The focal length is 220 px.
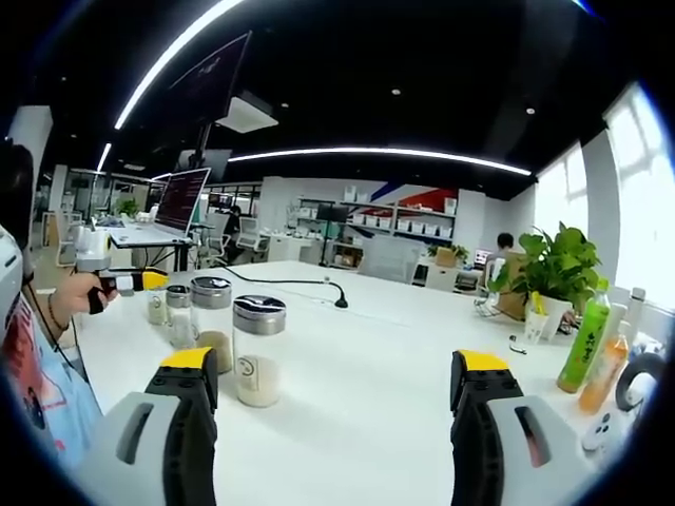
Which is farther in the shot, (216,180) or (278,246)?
(278,246)

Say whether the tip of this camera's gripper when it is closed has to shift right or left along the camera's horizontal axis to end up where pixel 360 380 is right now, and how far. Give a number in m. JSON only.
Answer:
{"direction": "right", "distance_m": 0.024}

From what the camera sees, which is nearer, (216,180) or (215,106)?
(215,106)

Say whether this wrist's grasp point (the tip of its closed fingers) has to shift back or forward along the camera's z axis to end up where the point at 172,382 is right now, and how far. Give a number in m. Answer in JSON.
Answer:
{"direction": "back", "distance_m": 0.069}

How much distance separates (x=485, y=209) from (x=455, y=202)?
0.802 meters

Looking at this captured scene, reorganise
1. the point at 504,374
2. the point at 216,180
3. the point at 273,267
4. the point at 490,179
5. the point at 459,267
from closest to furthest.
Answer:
the point at 504,374 → the point at 273,267 → the point at 216,180 → the point at 459,267 → the point at 490,179

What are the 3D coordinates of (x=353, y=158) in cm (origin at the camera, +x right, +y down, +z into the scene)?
(39.7, -206.9, 458.5)

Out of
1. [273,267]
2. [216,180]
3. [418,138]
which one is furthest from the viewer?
[418,138]

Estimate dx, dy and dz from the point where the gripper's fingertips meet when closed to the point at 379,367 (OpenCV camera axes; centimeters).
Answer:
(5.8, 12.9, 19.1)

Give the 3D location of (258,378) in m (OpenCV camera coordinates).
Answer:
(-0.077, 0.127, 0.187)

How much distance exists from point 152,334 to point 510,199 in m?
5.996

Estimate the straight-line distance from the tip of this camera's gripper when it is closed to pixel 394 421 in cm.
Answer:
16.5

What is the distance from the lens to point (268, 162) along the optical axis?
499.7cm

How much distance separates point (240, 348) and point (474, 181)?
564.2 centimetres

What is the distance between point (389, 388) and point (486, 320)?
54.6cm

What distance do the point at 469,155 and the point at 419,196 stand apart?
5.437ft

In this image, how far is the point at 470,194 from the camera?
14.292 ft

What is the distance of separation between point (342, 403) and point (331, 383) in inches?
1.69

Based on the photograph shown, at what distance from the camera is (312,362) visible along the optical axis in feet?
1.025

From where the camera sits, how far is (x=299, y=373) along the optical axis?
0.276 m

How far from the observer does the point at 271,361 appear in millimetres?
193

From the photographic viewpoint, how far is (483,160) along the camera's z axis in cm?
282.5

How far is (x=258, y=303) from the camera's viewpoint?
0.211m

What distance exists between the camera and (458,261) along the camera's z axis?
2748 millimetres

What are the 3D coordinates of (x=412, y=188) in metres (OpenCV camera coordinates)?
(1.769, -1.479, 4.747)

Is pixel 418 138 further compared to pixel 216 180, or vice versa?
pixel 418 138

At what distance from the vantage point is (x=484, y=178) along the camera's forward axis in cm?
411.3
